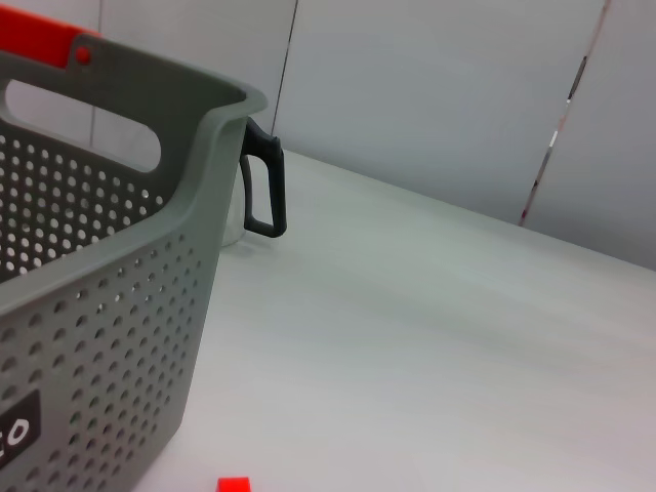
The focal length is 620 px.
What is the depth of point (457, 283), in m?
0.63
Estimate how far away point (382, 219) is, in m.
0.75
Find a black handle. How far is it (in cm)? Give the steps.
Pixel: (262, 146)
Edge pixels: (260, 129), (265, 235)
Span in pixels = sqrt((265 - 260)^2 + (235 - 129)^2) = 106 px
True span: about 10.0 cm
Depth = focal length * true span / span in pixels = 620 * 10.0 / 106 = 58.5 cm
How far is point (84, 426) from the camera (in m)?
0.23
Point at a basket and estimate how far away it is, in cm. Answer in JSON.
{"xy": [110, 245], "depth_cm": 20.4}
